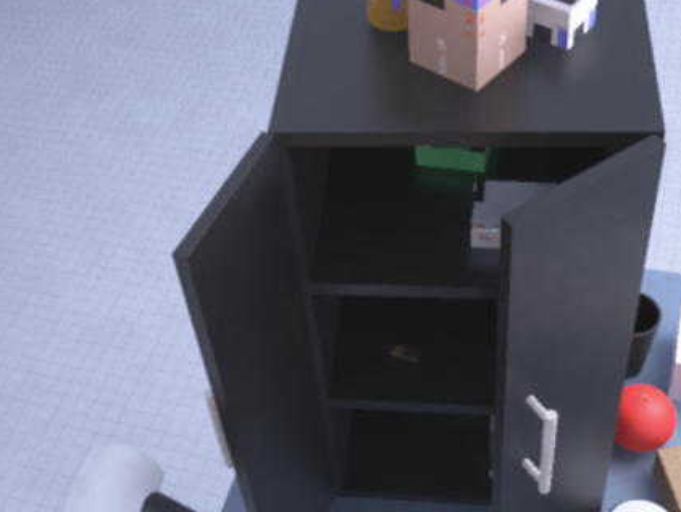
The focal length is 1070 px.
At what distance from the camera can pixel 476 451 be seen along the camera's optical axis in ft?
4.506

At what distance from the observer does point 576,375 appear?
1.035m

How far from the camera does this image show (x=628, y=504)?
1288 millimetres

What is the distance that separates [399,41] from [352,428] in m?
0.602

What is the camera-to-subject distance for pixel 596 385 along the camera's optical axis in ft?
3.514

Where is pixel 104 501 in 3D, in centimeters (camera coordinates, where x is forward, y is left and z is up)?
(100.4, 22.4, -23.2)

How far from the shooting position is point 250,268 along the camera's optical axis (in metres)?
0.939

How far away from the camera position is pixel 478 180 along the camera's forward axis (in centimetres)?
113.8

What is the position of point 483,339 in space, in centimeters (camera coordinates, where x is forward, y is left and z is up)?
(124.3, -16.4, -9.6)

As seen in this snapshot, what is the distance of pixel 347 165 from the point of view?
117.1 centimetres

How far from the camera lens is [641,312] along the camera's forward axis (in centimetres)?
142.5

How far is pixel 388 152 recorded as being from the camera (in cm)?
117.9

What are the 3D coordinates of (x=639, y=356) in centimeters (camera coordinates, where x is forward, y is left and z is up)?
(140.5, -38.6, -12.9)
